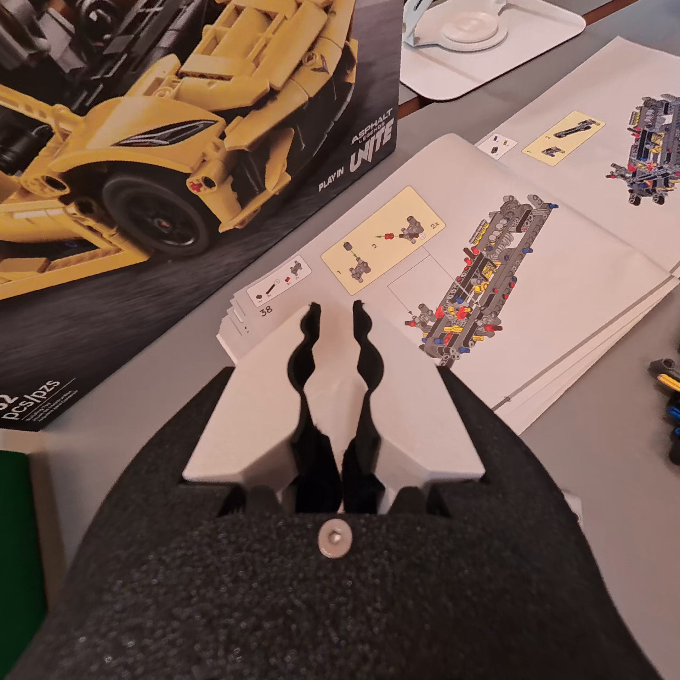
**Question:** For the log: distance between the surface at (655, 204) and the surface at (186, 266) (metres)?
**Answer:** 0.361 metres

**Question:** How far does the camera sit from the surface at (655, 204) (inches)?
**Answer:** 8.8 inches

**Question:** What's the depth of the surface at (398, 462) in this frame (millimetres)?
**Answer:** 67 millimetres

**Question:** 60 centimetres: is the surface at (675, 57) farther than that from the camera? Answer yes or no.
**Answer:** no

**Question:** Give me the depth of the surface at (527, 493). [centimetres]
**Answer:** 6.0 centimetres

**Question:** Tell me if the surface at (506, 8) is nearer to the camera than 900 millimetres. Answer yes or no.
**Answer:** yes

